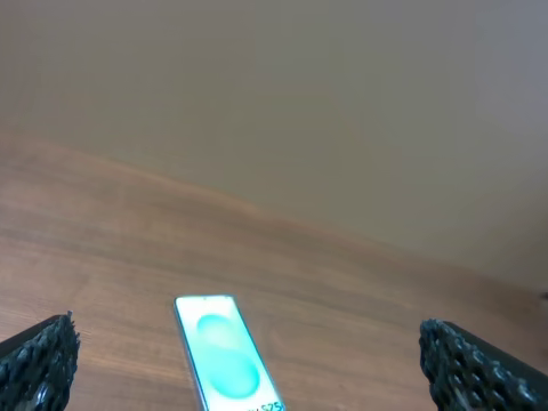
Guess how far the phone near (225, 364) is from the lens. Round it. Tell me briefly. The phone near (225, 364) appears at a camera distance of 33 cm.
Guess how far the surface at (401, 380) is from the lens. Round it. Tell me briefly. The surface at (401, 380) appears at a camera distance of 42 cm.
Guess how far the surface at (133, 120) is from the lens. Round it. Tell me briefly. The surface at (133, 120) appears at a camera distance of 57 cm.
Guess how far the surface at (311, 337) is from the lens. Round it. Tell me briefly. The surface at (311, 337) appears at a camera distance of 42 cm.
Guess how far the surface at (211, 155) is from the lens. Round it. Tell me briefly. The surface at (211, 155) appears at a camera distance of 61 cm.
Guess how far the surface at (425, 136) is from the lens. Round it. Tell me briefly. The surface at (425, 136) appears at a camera distance of 63 cm.
